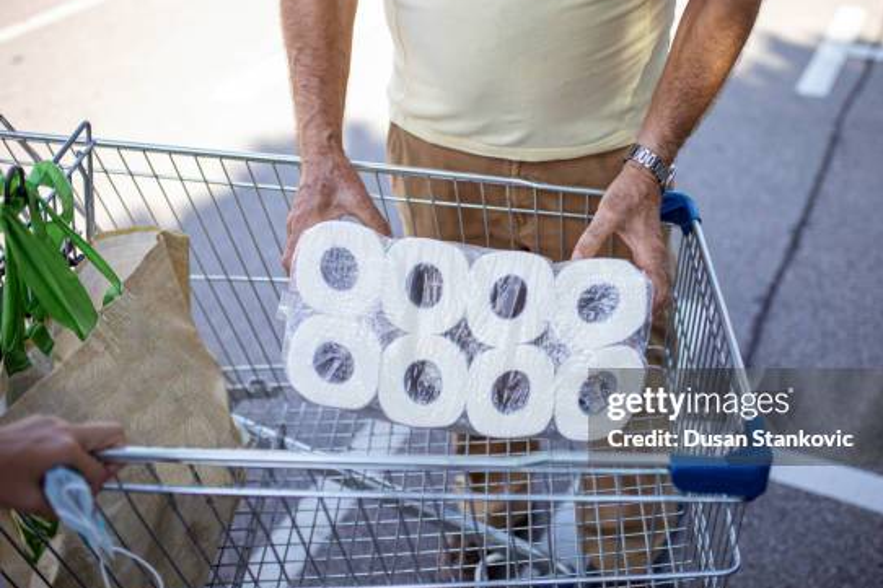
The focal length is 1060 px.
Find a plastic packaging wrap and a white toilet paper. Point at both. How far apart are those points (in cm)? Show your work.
Plastic packaging wrap: pixel (461, 333), depth ≈ 120.0 cm
White toilet paper: pixel (600, 303), depth ≈ 119.3 cm
Difference across the image ≈ 16.0 cm
Depth difference = 120.0 − 119.3 = 0.7 cm
Distance = √(difference across the image² + depth difference²) = √(16.0² + 0.7²) = 16.0 cm
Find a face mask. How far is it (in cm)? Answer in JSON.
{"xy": [93, 530], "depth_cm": 95.0}
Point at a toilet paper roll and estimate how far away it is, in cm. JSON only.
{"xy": [424, 285], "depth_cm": 120.7}
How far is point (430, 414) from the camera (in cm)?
116.6
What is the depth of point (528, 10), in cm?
123.8
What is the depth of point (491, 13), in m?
1.246
